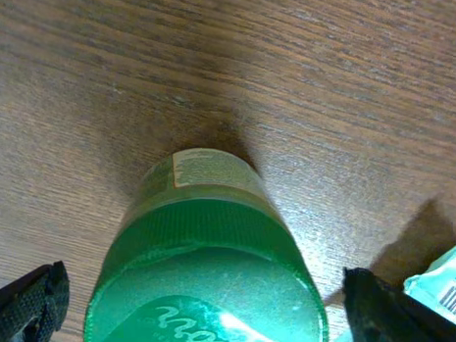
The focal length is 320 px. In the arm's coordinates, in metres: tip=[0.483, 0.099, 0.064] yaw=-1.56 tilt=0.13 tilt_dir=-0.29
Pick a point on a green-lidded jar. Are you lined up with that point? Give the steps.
Green-lidded jar: at (204, 272)
Where the gripper would land: (198, 285)
Error right in the picture ≈ 0.000 m
Error up in the picture ≈ 0.017 m
Picture right, in the arm's axes = (cos(yaw), sin(yaw)) = (cos(-1.56), sin(-1.56)) = (0.011, -1.000)
Picture up, in the arm's axes = (-sin(yaw), cos(yaw)) = (1.000, 0.011)
Move = error right · picture right + error up · picture up = 0.000 · (0.011, -1.000) + 0.017 · (1.000, 0.011) = (0.017, 0.000) m
Target = tip + move = (0.483, 0.099) + (0.017, 0.000) = (0.500, 0.099) m
Distance to move = √(0.017² + 0.000²) = 0.017 m
Lined up (within 0.02 m)? 0.017 < 0.02, so yes
